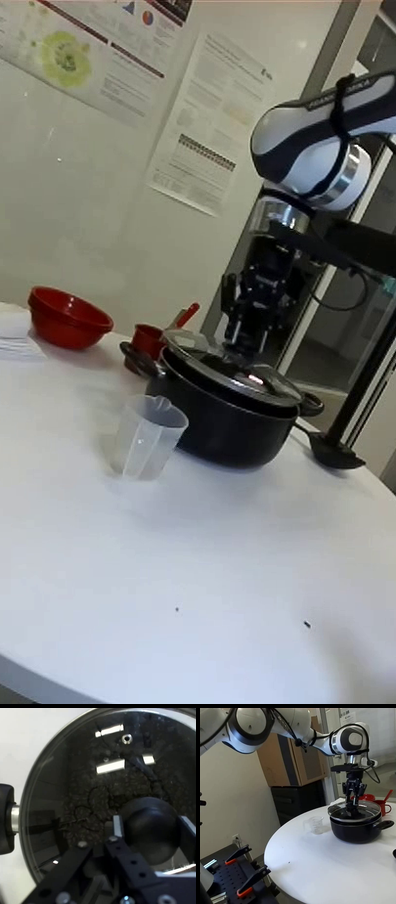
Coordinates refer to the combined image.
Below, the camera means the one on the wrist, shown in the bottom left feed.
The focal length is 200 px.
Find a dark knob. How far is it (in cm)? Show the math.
Position in the image: (150, 835)
Edges: (145, 796), (158, 864)
Apparent span = √((158 - 145)² + (864 - 796)²) = 69 px
Physical span ≈ 5.9 cm
Distance from the camera = focal length · physical span / apparent span = 200 · 5.9 / 69 = 17.1 cm
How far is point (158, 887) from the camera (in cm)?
7.8
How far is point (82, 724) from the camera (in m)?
0.213
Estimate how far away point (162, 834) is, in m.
0.157
